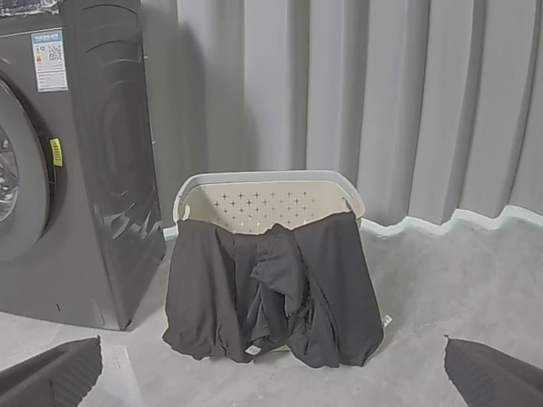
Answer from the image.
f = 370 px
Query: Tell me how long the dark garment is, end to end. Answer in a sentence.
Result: The estimated length of the dark garment is 402 mm.
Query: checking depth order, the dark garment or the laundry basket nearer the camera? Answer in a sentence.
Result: Weighing the dark garment against the laundry basket for camera distance, the nearer is the dark garment.
